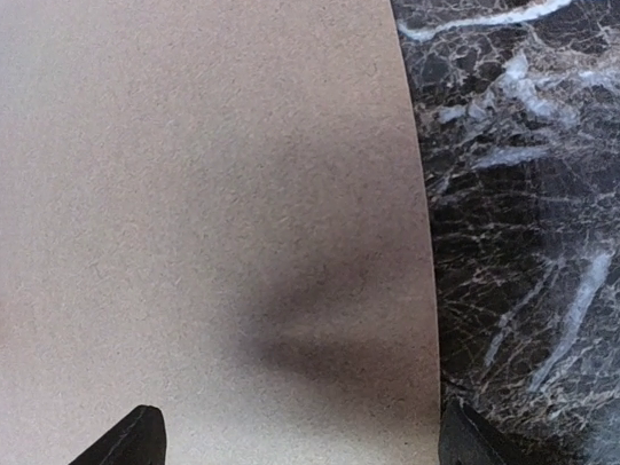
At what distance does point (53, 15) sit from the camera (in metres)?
0.16

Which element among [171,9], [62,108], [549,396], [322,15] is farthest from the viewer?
[62,108]

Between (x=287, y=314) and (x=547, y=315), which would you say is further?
(x=287, y=314)

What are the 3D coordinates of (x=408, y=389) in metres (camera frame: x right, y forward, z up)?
(0.027, 0.101, -0.044)

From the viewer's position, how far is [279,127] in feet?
0.38

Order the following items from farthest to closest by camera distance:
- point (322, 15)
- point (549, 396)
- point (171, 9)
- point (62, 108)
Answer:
point (62, 108), point (171, 9), point (322, 15), point (549, 396)

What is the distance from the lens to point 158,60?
0.434 feet

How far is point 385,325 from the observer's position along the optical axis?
10.3cm

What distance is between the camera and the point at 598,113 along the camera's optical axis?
0.276 feet

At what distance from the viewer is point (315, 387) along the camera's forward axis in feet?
0.36

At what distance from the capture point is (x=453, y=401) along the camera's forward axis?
0.10 metres

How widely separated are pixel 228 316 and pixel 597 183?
0.12m

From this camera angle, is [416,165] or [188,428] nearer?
[416,165]

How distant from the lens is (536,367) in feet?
0.29

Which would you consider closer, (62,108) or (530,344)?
(530,344)

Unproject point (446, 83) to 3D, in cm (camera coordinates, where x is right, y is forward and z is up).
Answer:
(3.8, 9.9, 4.1)

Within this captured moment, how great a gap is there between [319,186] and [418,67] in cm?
4.5

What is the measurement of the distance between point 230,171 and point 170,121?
1.30 inches

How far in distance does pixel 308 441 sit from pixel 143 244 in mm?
87

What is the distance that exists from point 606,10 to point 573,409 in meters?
0.12

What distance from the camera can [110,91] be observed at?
141 mm

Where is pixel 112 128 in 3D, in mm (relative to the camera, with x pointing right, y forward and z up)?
(-78, 139, 41)

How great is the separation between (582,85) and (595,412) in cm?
9.1
